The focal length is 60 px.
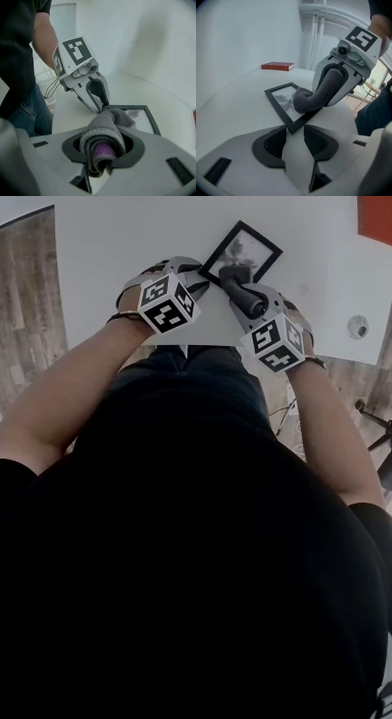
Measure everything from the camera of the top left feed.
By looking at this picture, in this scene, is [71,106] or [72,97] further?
[72,97]

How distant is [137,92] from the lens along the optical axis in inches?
9.34

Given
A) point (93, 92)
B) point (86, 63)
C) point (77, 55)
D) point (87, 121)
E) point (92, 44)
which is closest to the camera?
point (77, 55)

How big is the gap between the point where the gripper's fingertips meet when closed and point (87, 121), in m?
0.057

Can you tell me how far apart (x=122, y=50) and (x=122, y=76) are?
29.8 centimetres

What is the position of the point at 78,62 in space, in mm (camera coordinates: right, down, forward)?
(-39, -67, 99)

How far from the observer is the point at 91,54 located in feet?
0.386

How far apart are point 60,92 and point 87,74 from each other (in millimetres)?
223

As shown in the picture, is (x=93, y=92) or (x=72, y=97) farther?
(x=72, y=97)

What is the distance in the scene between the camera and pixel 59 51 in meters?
0.071

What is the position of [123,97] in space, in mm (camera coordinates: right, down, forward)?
(101, -1, 215)

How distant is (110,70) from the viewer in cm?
73.2

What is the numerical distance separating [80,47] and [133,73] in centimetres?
51.9

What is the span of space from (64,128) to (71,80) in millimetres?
122

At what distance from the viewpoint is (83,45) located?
98mm

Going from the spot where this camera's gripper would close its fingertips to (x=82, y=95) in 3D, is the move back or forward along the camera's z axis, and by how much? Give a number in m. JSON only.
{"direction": "forward", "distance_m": 0.030}

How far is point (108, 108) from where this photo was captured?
0.171 m

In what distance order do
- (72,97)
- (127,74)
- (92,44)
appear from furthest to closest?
(92,44) > (127,74) > (72,97)

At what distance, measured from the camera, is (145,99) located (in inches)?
7.73

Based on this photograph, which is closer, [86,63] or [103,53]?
[86,63]

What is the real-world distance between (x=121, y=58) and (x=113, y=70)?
0.194m

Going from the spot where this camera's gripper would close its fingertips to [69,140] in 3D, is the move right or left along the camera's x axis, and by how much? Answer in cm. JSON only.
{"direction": "left", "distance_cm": 3.4}

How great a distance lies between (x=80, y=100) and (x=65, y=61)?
0.315 ft

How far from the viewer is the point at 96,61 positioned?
0.128 meters

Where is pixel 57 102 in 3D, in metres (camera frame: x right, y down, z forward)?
(-0.170, 0.017, 0.223)

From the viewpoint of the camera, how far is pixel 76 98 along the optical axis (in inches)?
9.09

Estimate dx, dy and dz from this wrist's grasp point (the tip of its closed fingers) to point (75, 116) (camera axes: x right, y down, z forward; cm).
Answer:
(-7.1, 0.5, 5.6)
